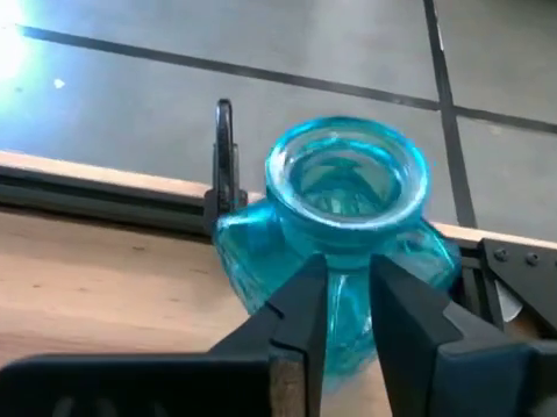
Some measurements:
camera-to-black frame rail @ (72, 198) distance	9 inches
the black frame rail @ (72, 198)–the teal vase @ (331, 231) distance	7 inches
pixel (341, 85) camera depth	68 inches
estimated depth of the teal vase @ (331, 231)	4 inches
